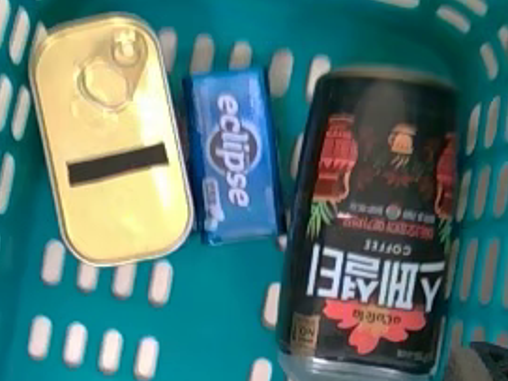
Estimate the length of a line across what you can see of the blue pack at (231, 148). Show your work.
True span ≈ 7.6 cm
Edges: (222, 71), (243, 239)
Span in pixels = √((243 - 222)² + (239 - 71)²) = 169 px
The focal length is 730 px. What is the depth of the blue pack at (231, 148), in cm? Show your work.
Distance = focal length × true span / span in pixels = 730 × 7.6 / 169 = 32.8 cm
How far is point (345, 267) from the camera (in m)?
0.286
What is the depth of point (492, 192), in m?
0.287
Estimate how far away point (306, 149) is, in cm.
30.6
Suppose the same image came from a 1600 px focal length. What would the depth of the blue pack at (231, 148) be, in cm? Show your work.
Distance = focal length × true span / span in pixels = 1600 × 7.6 / 169 = 72.0 cm
